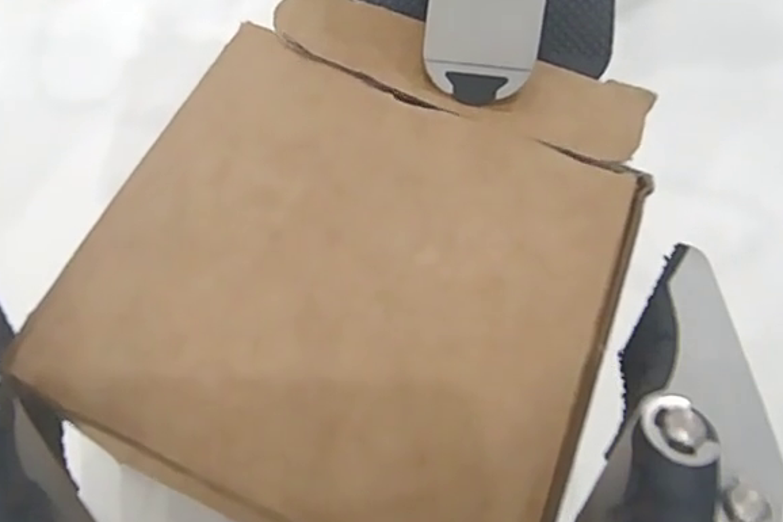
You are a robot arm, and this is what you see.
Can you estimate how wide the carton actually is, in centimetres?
8.8 cm
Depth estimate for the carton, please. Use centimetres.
11.0 cm
